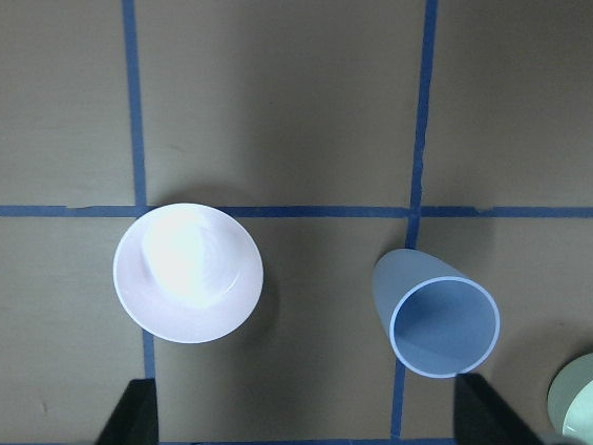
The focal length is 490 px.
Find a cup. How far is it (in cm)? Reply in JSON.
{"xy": [440, 319], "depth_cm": 42.6}
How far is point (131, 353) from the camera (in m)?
0.49
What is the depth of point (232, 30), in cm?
44.9
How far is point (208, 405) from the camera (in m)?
0.50
